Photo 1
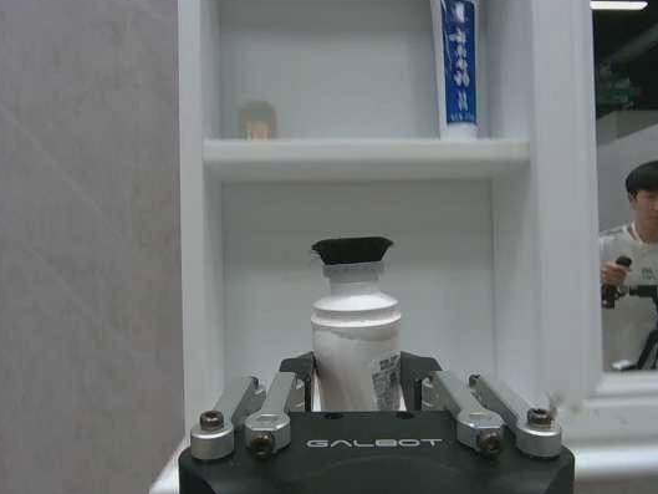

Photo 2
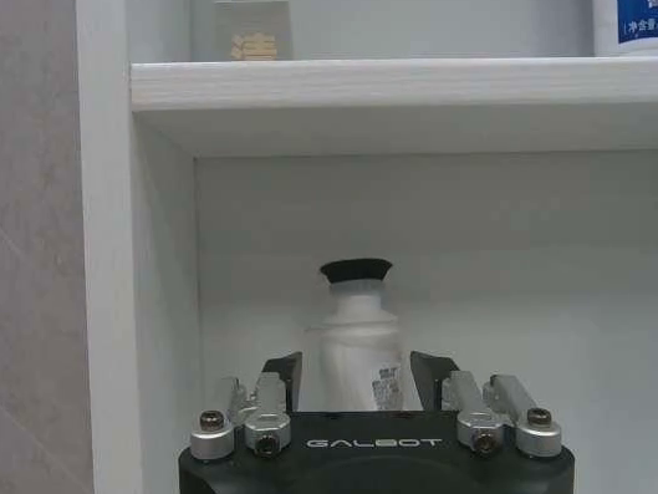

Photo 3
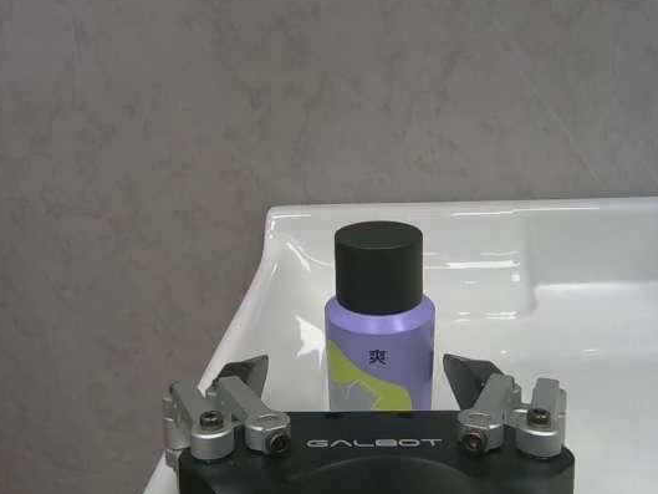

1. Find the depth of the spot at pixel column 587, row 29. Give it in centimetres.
Looks like 36.2 cm.
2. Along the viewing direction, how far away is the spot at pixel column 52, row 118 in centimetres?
Around 41.0 cm.
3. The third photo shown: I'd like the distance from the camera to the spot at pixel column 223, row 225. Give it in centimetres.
Its depth is about 43.4 cm.
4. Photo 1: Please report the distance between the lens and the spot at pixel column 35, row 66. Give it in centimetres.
Roughly 44.3 cm from the viewpoint.
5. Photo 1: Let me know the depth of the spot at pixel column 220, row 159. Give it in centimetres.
35.5 cm, roughly.
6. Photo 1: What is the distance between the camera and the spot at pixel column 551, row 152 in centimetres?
Depth: 35.5 cm.
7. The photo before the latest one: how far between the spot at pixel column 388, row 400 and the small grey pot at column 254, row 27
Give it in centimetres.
16.9 cm
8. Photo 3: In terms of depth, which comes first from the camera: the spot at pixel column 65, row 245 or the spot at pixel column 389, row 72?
That would be the spot at pixel column 389, row 72.
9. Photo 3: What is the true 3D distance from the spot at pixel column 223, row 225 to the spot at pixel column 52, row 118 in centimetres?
Looks like 16.6 cm.
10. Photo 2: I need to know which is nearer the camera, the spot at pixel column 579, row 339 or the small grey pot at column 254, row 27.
Pretty sure it's the small grey pot at column 254, row 27.
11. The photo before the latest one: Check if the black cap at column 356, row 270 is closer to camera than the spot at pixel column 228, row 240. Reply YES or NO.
YES
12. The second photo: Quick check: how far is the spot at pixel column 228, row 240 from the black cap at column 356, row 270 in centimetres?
8.1 cm or so.
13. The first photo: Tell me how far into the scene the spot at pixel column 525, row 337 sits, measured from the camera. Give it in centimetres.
The depth is 38.2 cm.
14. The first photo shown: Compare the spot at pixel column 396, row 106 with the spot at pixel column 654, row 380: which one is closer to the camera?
I'd say the spot at pixel column 654, row 380.
